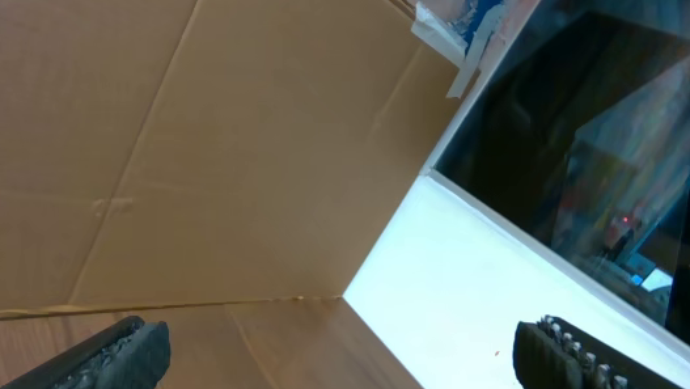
(1) How far away does the point at [499, 334] sit from the point where this was shot? Use millimetres. Digits only.
Solution: 807
(2) What's the camera depth reading for the point at [538, 108]? Use millimetres. Digits only.
Solution: 869
(3) Range to the point at [403, 379]? Use millimetres. Digits only.
Solution: 874
(4) Estimate depth: the point at [172, 72]. Use millimetres. Digits only.
Solution: 492
(5) How far away from the viewer does the point at [528, 249] sit? Use millimetres. Digits only.
Solution: 806
(6) What's the 3D distance the point at [528, 249] to the point at [403, 379]? Use millimetres. Digits only.
Solution: 363
(7) I need to know: is the point at [614, 337] over 300 mm from the camera?
Solution: yes
(8) Find the depth of the point at [643, 329]. Use millimetres. Digits only.
Solution: 678
